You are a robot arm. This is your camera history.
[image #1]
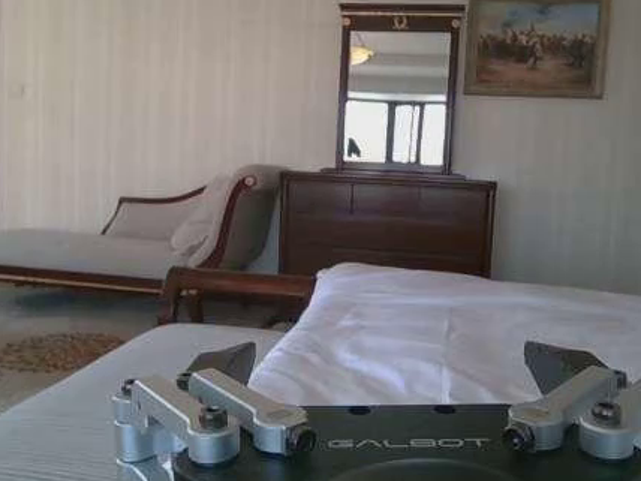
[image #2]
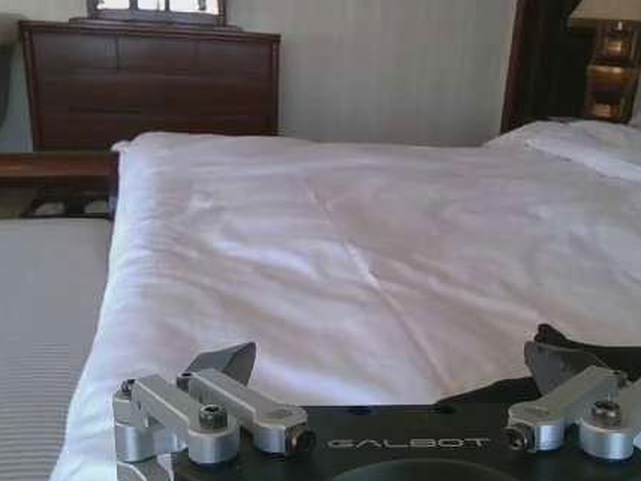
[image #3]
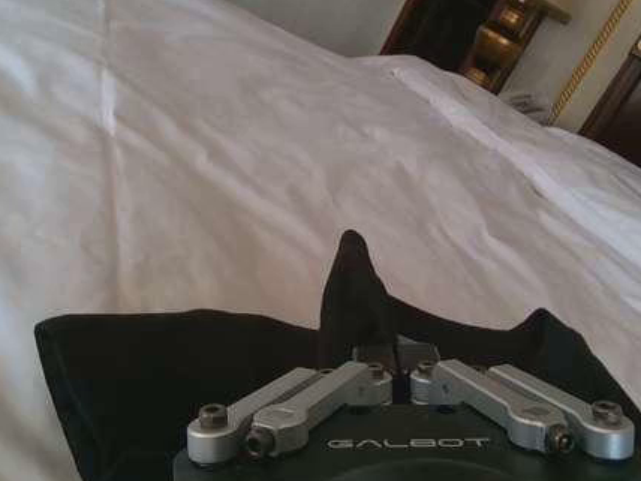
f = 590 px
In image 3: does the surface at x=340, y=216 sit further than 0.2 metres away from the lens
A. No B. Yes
B. Yes
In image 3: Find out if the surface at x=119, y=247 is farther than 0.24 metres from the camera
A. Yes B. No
A. Yes
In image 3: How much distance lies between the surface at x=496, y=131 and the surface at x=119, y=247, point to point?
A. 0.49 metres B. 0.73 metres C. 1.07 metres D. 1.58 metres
C. 1.07 metres
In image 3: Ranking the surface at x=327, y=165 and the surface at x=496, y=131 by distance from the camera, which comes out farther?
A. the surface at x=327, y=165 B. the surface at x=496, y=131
B. the surface at x=496, y=131
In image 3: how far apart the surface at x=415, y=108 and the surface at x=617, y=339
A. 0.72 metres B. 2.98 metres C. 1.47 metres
A. 0.72 metres
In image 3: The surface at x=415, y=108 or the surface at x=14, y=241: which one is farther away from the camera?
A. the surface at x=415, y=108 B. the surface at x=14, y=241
A. the surface at x=415, y=108
